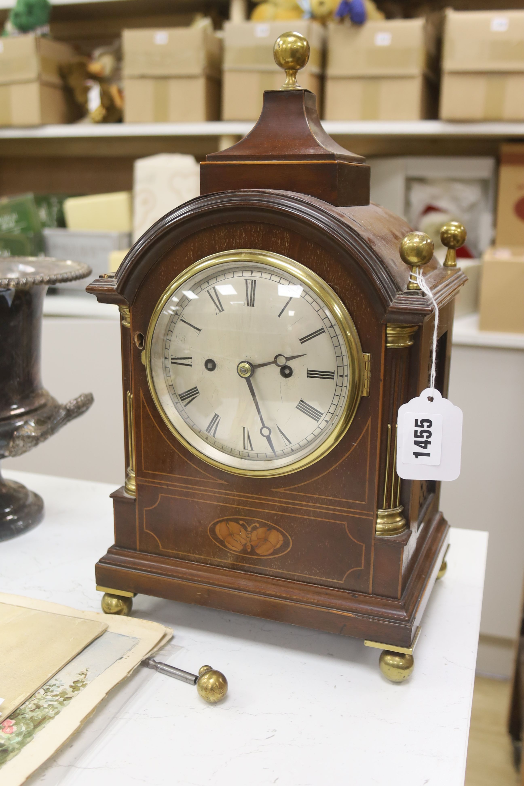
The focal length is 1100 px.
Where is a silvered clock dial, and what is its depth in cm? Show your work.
Position in the image: (254, 363)
Edge pixels: (194, 264), (312, 462)
Size in the image = √((312 − 194)² + (462 − 264)²) = 230 px
Actual size ≈ 13.6 cm
Depth = focal length × actual size ÷ size in the image = 1100 × 13.6 ÷ 230 = 65.0 cm
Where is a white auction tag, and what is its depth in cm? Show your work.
Position in the image: (429, 438)
Edge pixels: (427, 479), (430, 387)
Size in the image = √((430 − 427)² + (479 − 387)²) = 92 px
Actual size ≈ 5.3 cm
Depth = focal length × actual size ÷ size in the image = 1100 × 5.3 ÷ 92 = 63.4 cm
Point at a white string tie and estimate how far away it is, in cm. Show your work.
Position in the image: (435, 329)
Edge pixels: (418, 267), (434, 388)
Size in the image = √((434 − 418)² + (388 − 267)²) = 122 px
Actual size ≈ 7.0 cm
Depth = focal length × actual size ÷ size in the image = 1100 × 7.0 ÷ 122 = 63.1 cm
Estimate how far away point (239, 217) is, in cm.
63.8
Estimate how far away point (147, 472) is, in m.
0.697
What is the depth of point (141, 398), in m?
0.688
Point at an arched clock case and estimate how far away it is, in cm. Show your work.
Position in the image: (347, 475)
Edge pixels: (268, 94), (292, 621)
Size in the image = √((292 − 268)² + (621 − 94)²) = 528 px
Actual size ≈ 31.5 cm
Depth = focal length × actual size ÷ size in the image = 1100 × 31.5 ÷ 528 = 65.6 cm
